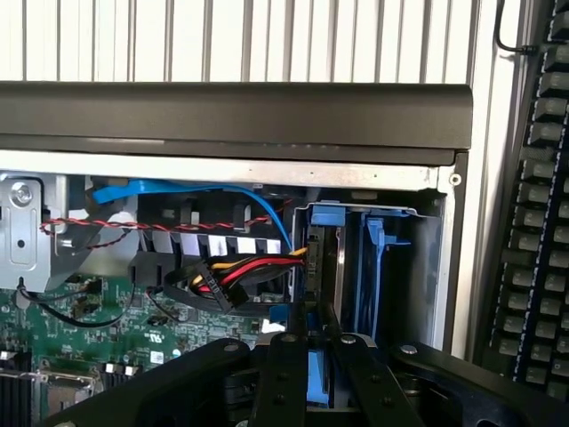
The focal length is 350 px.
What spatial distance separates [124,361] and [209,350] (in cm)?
30.8

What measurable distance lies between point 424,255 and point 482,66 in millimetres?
215

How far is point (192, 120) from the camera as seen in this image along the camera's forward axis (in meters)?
0.164

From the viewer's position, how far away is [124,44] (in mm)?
351

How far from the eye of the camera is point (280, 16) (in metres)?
0.329

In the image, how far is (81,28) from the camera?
356 mm

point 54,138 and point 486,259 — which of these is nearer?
point 54,138

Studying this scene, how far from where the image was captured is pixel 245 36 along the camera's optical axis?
335 millimetres

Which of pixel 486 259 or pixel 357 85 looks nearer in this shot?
pixel 357 85

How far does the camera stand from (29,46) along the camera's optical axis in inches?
14.42

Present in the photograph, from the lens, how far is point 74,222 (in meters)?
0.185

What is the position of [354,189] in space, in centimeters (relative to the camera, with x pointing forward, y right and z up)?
(16.3, 3.3, 1.3)

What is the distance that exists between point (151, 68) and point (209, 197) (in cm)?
19.6

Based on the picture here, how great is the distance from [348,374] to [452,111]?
11.8 cm

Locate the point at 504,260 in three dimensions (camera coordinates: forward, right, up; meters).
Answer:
(0.291, 0.185, -0.036)

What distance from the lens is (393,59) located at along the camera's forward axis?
0.318 metres

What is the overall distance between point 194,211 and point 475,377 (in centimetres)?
18.9

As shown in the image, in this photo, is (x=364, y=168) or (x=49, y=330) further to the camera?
(x=49, y=330)

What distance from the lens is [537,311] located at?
0.277m

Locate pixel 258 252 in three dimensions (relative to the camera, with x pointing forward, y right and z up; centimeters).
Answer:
(23.9, -1.8, -2.4)

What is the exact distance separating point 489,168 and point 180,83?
27.4 cm

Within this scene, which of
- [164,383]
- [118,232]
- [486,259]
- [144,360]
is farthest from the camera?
[144,360]

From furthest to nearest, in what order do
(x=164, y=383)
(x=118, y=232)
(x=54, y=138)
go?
(x=118, y=232) > (x=54, y=138) > (x=164, y=383)
